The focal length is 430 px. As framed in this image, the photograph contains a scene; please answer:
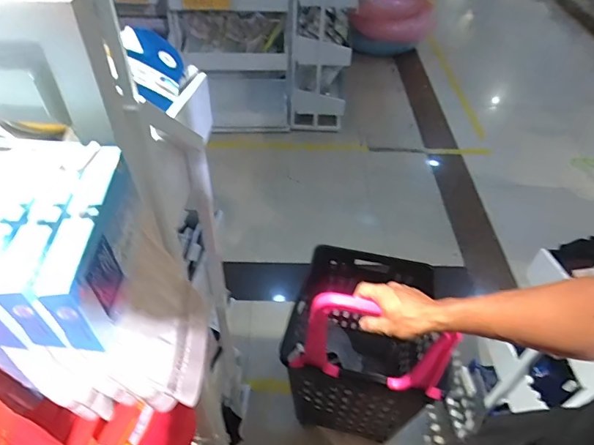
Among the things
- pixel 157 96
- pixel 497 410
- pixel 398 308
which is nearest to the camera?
pixel 157 96

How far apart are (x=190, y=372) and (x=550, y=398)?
1013mm

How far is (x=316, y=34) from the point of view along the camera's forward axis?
100.91 inches

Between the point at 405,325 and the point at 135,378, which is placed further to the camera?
the point at 405,325

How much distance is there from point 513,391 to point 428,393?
1.115 feet

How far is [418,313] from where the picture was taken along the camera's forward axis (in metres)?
0.59

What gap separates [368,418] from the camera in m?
1.27

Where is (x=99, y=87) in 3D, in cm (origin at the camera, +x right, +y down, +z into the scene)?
(-14.2, -9.7, 30.7)

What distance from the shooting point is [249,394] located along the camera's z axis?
5.145 feet

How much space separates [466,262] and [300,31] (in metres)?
1.64

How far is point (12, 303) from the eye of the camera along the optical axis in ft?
0.76

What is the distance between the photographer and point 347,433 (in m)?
1.50

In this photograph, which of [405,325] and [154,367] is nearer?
[154,367]

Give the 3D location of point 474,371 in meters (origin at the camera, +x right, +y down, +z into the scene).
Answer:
(0.597, 0.500, 1.434)

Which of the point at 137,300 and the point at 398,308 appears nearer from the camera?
the point at 137,300

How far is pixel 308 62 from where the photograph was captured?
8.823 feet

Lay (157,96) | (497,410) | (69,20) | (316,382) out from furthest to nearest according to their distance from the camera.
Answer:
(497,410), (316,382), (157,96), (69,20)

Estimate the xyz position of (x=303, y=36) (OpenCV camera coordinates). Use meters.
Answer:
(0.039, -1.102, 2.525)

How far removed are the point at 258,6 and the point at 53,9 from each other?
2.47 meters

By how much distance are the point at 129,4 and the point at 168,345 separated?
249.7cm

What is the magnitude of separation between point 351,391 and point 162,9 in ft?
7.29

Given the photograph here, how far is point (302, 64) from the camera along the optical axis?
8.825 feet

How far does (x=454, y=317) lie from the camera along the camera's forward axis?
1.831 feet
